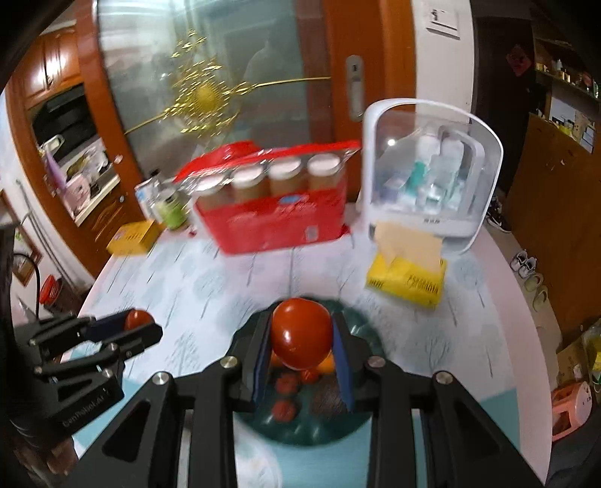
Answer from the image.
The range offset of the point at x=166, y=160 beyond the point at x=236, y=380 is 0.48 m.
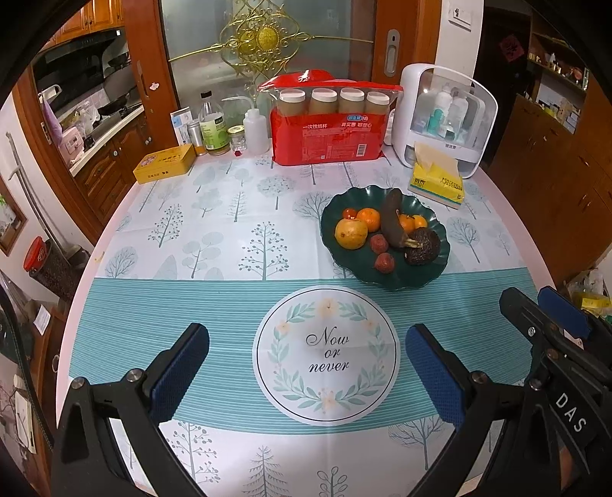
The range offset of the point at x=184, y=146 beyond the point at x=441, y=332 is 0.27 m.
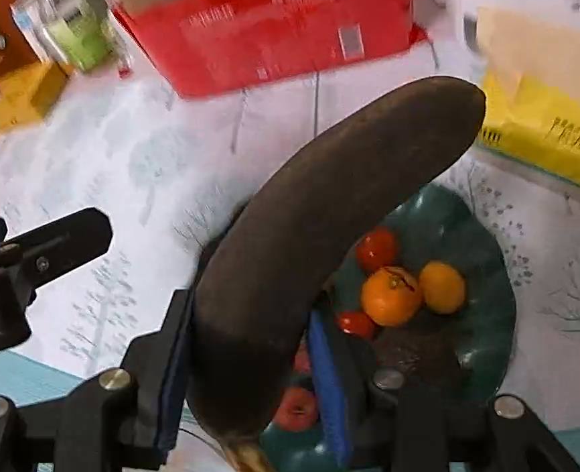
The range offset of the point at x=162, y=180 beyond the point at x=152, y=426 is 0.33 m.
